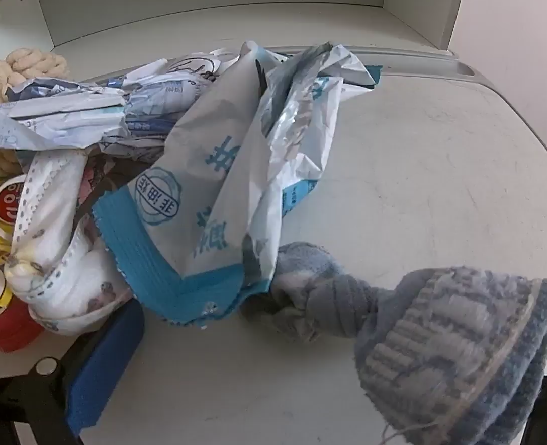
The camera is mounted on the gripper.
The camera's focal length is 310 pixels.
Guess how far pixel column 157, row 145 is from the lens. (Unit: mm) Answer in a sentence.
The z-distance from the camera to pixel column 157, row 145 is 113 millimetres.
whats closer to the camera pixel column 413, row 148 or pixel column 218, row 30
Answer in a sentence.
Of pixel column 413, row 148 and pixel column 218, row 30, the lower depth value goes to pixel column 413, row 148.
Which is the more distant of pixel column 199, row 201 and pixel column 119, row 367? Answer in a sentence.
Between pixel column 119, row 367 and pixel column 199, row 201, the one that lies farther from the camera is pixel column 199, row 201.
Tell me the distance between the camera and pixel column 449, row 57. (Unit: mm) Answer in a sentence.
Pixel column 449, row 57 is at a depth of 263 millimetres.
How far does pixel column 433, row 109 lie from the point of view of this shot? (Unit: mm) Answer in a sentence.
The distance between the lens and pixel column 433, row 109 is 200 millimetres.
